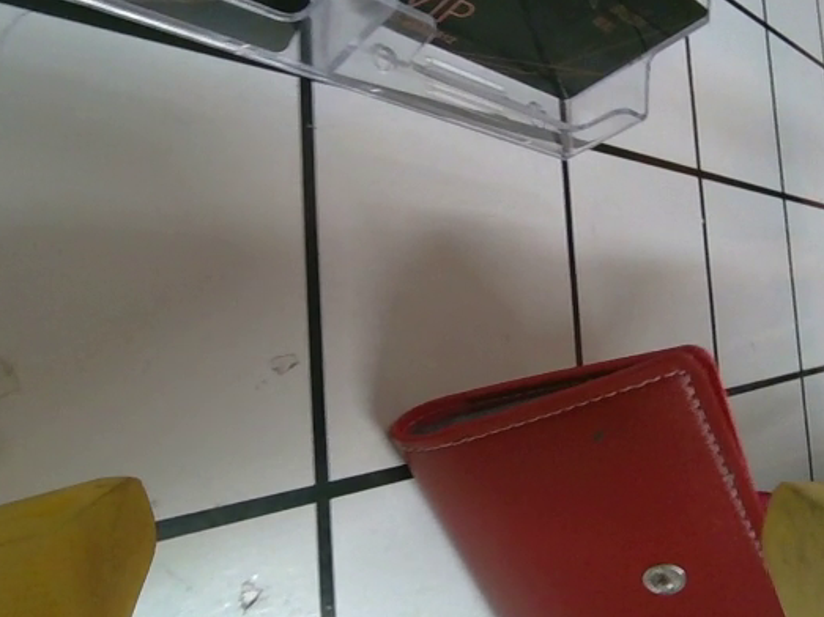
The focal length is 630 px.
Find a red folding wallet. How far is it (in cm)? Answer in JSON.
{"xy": [590, 488], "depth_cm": 13.9}
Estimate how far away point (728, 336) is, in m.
0.287
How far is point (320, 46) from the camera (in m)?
0.150
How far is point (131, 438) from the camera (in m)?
0.118
